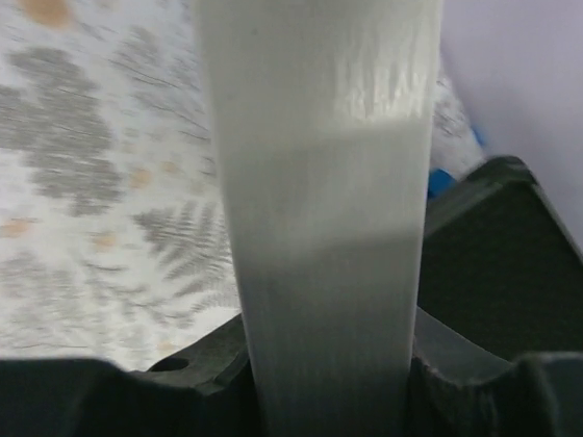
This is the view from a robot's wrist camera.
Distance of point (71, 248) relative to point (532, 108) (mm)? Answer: Approximately 499 mm.
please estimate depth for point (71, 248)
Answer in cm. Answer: Around 37.4 cm.
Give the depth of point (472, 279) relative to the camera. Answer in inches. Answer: 16.9 in.
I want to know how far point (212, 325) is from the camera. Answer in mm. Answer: 436 mm from the camera.
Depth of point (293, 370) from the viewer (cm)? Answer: 7.5 cm, roughly.
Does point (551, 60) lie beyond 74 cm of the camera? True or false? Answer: False
